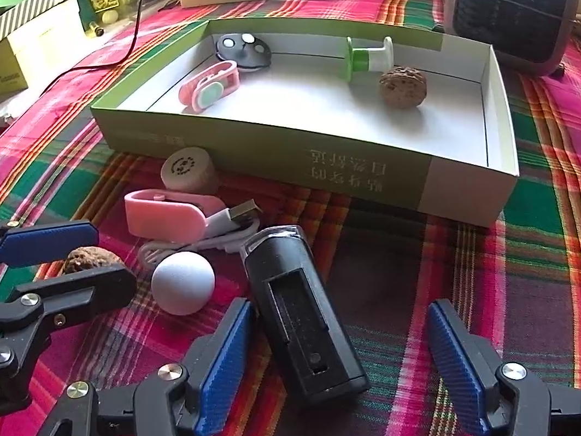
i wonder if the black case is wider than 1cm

yes

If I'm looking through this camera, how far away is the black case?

10.0cm

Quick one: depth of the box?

14.2cm

